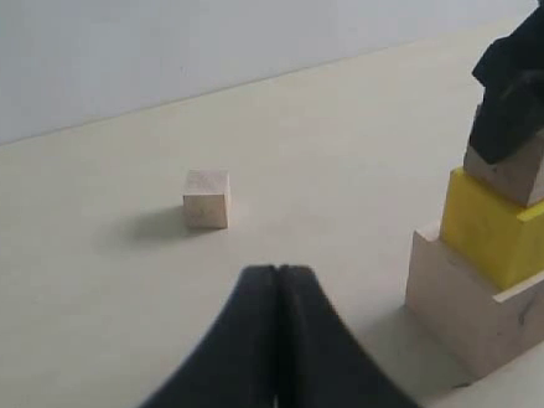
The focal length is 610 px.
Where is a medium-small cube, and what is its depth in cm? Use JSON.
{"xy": [206, 195], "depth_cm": 55.0}
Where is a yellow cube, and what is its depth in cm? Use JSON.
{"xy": [511, 241], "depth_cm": 37.5}
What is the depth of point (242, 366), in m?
0.080
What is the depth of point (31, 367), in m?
0.451
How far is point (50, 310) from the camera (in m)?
0.495
